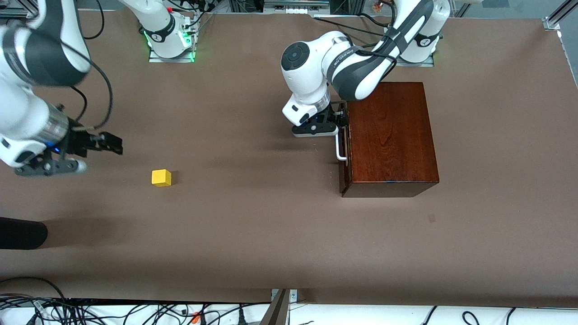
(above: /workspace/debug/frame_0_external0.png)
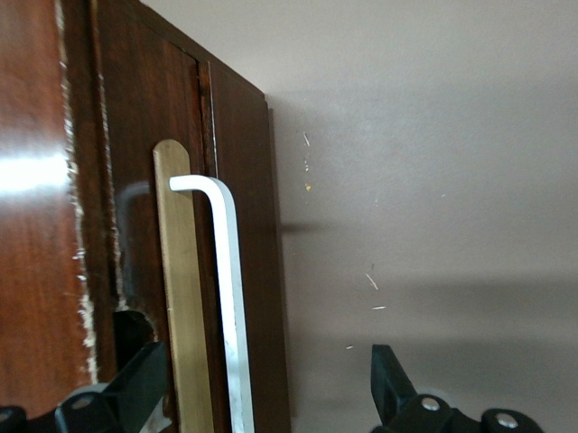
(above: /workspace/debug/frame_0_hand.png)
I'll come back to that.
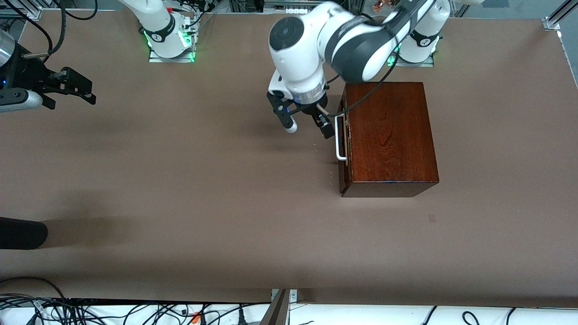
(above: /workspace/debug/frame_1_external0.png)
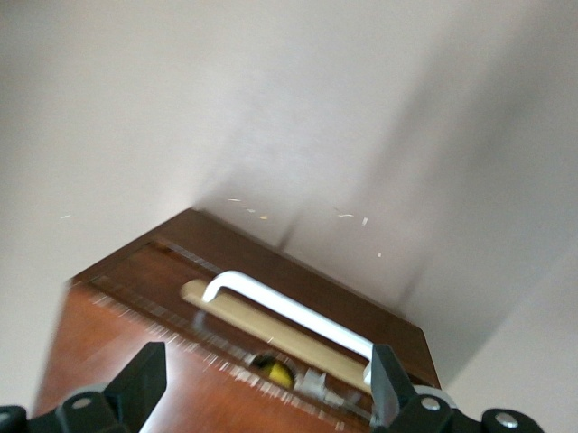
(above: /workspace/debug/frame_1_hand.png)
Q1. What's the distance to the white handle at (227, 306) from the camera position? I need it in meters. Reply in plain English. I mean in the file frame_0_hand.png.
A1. About 0.178 m from the camera.

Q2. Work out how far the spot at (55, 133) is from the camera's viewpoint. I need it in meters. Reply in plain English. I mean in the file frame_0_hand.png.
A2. Looks like 0.137 m.

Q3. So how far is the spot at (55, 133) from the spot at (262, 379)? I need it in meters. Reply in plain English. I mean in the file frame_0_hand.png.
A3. 0.219 m

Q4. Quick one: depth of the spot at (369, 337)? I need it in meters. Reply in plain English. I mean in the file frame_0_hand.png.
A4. The camera is 0.314 m from the spot at (369, 337).

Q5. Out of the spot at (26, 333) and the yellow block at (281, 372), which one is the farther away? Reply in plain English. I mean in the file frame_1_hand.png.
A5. The spot at (26, 333) is further.

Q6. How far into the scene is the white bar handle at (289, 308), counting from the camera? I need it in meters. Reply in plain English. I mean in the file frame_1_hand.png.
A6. It's roughly 0.293 m from the lens.

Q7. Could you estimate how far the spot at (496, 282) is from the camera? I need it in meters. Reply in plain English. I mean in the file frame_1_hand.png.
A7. Roughly 0.421 m from the viewpoint.

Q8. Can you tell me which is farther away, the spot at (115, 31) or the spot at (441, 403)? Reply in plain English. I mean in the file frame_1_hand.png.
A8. The spot at (115, 31), it's more distant.

